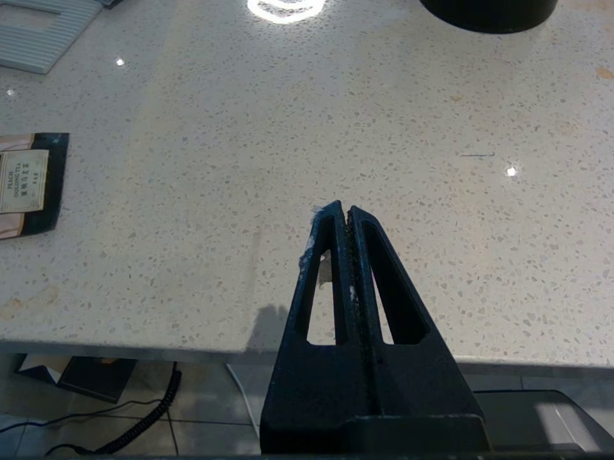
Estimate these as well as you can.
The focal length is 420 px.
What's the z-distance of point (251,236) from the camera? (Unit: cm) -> ~27.7 centimeters
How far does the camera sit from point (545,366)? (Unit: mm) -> ~237 millimeters
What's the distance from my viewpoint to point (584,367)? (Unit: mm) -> ~236 millimeters
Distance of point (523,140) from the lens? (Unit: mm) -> ~316 millimeters
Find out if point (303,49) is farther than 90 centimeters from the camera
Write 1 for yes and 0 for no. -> 0
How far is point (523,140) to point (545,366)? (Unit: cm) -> ~17.0 centimeters
